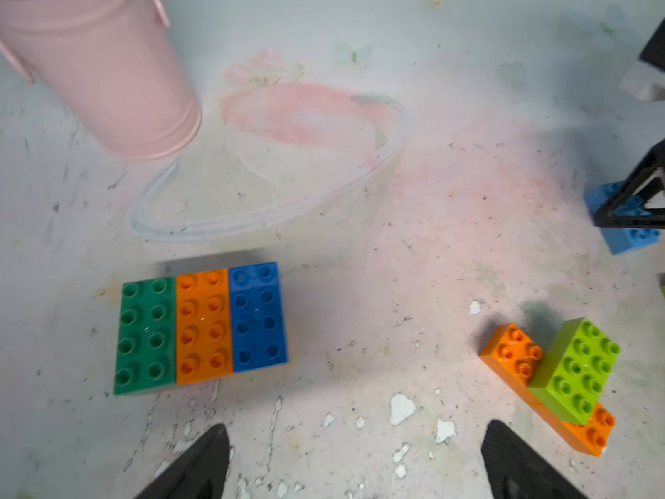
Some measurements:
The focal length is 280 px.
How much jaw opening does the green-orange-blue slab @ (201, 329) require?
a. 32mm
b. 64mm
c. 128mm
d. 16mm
b
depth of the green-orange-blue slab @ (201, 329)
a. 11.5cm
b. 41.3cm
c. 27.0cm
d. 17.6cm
d
